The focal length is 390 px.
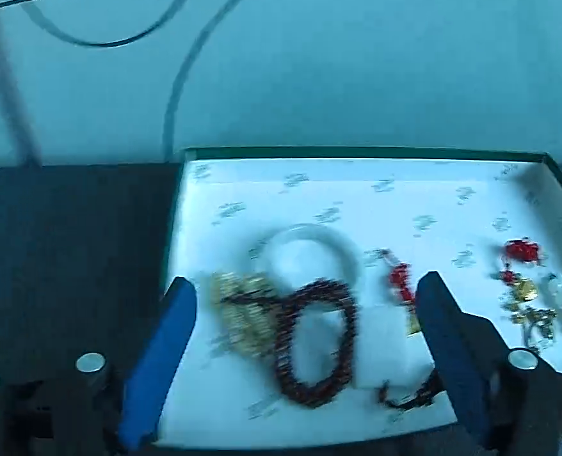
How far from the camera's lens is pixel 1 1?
220 millimetres

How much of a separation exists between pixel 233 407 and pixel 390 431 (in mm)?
88

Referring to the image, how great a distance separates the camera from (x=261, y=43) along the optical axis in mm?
285

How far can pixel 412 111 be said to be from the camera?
1.126 ft

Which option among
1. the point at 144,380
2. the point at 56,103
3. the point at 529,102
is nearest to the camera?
the point at 144,380

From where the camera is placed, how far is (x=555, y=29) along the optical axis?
0.894ft

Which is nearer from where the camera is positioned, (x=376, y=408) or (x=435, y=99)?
(x=376, y=408)

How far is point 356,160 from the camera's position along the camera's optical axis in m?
0.303

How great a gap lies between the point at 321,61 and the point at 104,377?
291 millimetres

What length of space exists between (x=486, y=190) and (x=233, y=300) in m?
0.244

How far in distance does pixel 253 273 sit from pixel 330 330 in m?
0.060

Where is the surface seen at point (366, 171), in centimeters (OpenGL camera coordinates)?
(6.9, 4.5, -31.2)

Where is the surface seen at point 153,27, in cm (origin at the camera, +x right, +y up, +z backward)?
(-10.3, 15.3, -26.5)

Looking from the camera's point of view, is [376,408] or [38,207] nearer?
[376,408]

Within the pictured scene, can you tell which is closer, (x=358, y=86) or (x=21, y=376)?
(x=21, y=376)

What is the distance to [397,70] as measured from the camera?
309mm

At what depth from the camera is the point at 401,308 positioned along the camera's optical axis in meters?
0.246

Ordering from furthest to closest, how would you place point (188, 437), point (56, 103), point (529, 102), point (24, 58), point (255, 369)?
point (529, 102) > point (56, 103) > point (24, 58) > point (255, 369) > point (188, 437)

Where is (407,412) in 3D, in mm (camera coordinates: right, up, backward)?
(71, -109, -202)

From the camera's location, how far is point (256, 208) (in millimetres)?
295

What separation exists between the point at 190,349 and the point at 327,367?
0.265 feet

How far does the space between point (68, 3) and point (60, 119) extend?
0.386ft

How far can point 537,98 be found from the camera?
1.105ft
